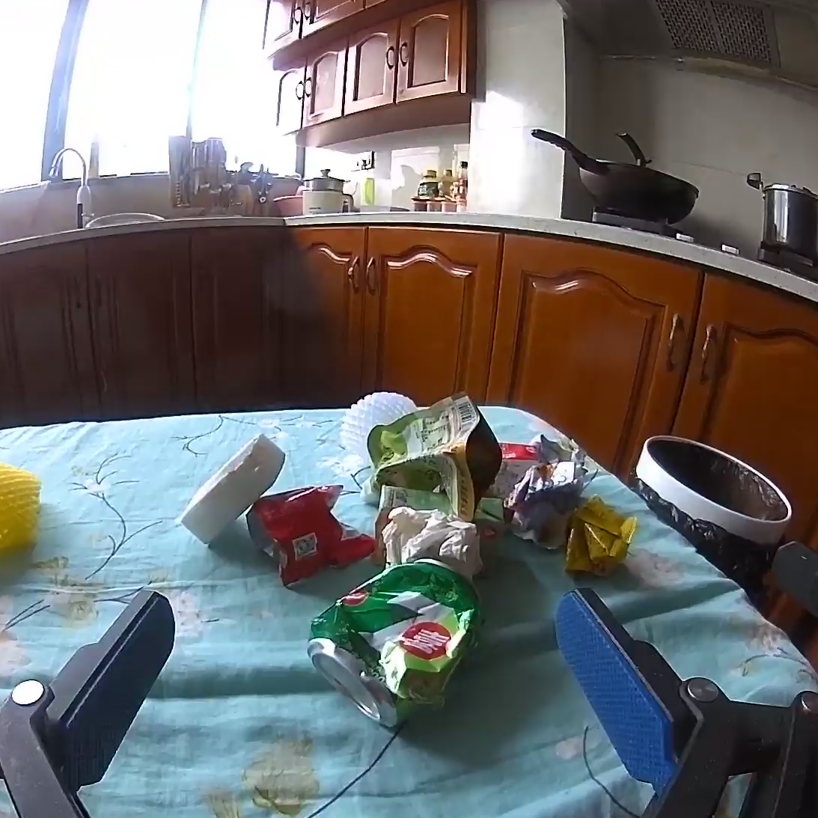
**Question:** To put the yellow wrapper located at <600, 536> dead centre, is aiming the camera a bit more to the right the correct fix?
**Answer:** yes

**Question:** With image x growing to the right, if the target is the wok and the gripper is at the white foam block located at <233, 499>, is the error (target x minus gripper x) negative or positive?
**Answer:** positive

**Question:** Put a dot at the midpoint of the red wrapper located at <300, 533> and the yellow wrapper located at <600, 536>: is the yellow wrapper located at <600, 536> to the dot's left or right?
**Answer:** right

